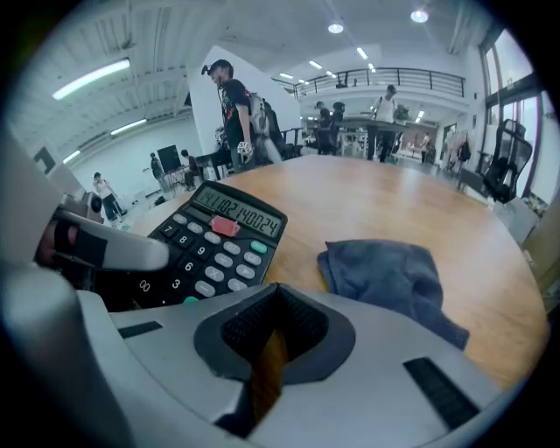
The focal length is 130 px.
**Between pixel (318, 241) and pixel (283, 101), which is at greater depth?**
pixel (283, 101)

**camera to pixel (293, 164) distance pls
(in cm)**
around 60.9 centimeters

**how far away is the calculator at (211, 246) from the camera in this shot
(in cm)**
around 11.0 centimeters

